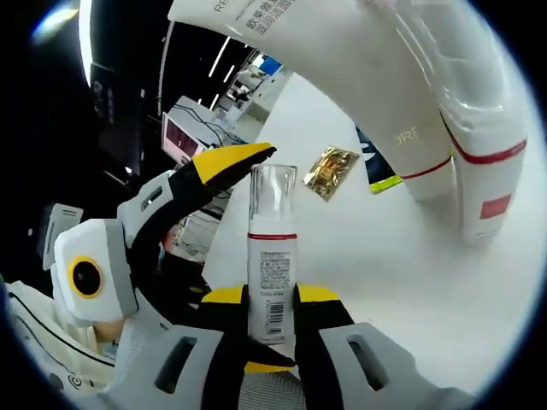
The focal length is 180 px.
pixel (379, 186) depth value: 13.5 centimeters
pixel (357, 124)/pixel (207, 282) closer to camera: Pixel (357, 124)
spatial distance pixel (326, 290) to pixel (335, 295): 0.8 centimeters
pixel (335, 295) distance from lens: 8.4 centimeters
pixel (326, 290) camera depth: 9.2 centimeters
